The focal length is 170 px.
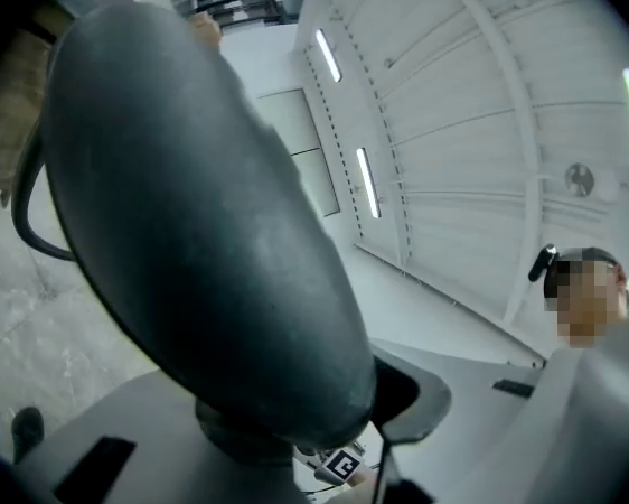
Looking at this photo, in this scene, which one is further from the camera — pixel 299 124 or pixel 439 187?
pixel 299 124

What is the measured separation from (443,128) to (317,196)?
128.34 inches

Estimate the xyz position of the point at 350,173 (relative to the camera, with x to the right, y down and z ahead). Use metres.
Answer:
(0.862, -1.903, 3.817)

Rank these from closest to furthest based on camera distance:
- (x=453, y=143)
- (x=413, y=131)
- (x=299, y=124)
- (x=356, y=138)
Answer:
1. (x=453, y=143)
2. (x=413, y=131)
3. (x=356, y=138)
4. (x=299, y=124)

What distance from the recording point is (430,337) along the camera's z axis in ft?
5.03

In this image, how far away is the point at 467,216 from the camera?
1.47m

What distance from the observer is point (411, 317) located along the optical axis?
74.83 inches

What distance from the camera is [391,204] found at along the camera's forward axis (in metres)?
2.49

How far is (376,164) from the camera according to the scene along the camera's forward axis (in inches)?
107.32

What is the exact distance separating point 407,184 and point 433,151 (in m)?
0.66

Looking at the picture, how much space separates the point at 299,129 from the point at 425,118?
321.7cm

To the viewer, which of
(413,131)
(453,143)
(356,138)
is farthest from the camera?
(356,138)

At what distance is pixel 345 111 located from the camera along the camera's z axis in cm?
285.7

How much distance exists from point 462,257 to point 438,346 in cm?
112.4

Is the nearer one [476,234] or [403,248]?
[476,234]

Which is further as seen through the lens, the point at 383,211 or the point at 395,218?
the point at 383,211

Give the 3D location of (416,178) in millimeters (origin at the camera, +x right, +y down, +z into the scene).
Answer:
(1398, -1022, 2015)

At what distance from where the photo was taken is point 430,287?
2253 mm

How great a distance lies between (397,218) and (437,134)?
4.496ft

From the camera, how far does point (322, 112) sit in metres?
3.56

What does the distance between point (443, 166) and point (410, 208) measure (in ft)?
2.93

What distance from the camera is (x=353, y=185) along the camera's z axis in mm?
3990

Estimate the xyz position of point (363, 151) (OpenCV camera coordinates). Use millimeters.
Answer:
(741, -1559, 2356)
